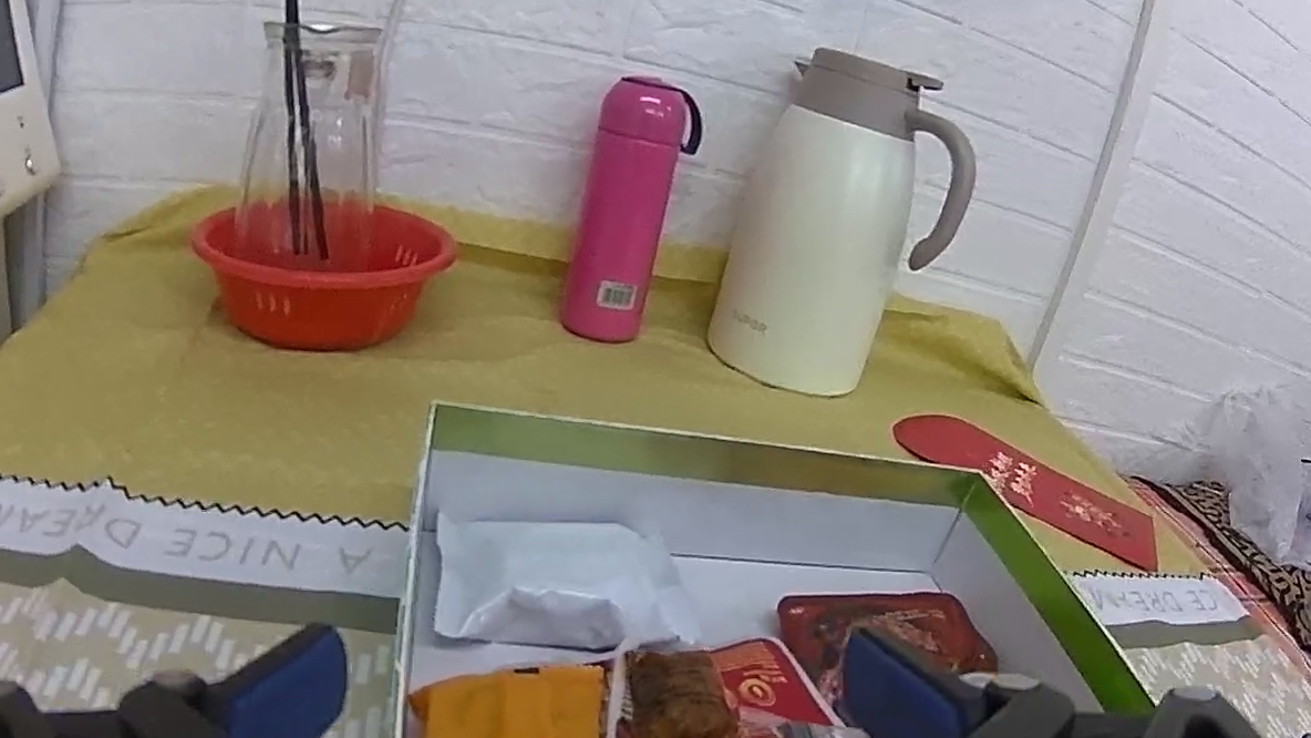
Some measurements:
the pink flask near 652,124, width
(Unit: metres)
0.06 metres
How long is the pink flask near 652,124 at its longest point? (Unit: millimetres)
202 millimetres
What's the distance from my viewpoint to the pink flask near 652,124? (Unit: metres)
0.56 metres
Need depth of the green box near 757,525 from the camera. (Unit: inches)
16 inches
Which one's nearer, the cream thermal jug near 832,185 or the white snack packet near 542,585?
the white snack packet
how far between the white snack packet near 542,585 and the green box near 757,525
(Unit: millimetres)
125 millimetres
